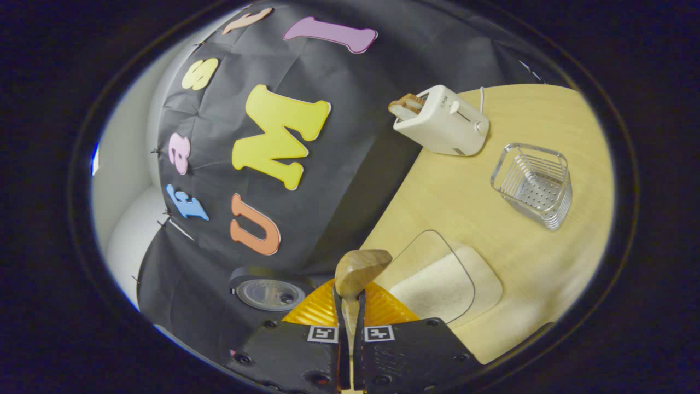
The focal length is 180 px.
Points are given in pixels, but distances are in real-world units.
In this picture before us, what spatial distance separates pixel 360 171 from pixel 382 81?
0.353 m

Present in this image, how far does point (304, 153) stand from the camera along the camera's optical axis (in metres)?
0.557

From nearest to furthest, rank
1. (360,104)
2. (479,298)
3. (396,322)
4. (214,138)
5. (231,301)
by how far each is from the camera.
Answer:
(396,322) < (479,298) < (360,104) < (214,138) < (231,301)

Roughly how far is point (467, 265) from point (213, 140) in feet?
2.998

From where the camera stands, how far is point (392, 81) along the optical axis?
15.65 inches

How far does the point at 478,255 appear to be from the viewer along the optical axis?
0.811 ft

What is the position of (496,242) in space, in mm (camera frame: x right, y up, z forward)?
(260, -56, 227)

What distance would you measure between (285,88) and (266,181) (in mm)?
393

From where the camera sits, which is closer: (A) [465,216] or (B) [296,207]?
(A) [465,216]

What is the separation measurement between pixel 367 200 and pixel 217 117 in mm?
711

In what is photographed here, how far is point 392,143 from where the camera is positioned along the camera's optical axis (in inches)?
20.96

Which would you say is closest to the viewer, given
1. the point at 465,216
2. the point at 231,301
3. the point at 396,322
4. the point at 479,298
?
the point at 396,322

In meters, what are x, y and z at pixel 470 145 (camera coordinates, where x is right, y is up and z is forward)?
(0.282, 0.177, 0.311)

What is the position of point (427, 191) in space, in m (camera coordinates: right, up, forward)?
(0.238, 0.073, 0.483)

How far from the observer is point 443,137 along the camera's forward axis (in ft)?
1.091

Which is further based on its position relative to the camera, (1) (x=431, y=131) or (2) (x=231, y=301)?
(2) (x=231, y=301)

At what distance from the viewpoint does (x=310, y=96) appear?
43.2 cm

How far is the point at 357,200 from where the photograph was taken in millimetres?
662

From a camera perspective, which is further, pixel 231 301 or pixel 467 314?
pixel 231 301

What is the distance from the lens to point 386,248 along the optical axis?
579 mm

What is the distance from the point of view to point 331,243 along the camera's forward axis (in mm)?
794

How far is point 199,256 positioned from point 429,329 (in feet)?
4.529

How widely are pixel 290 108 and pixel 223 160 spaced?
1.211 ft
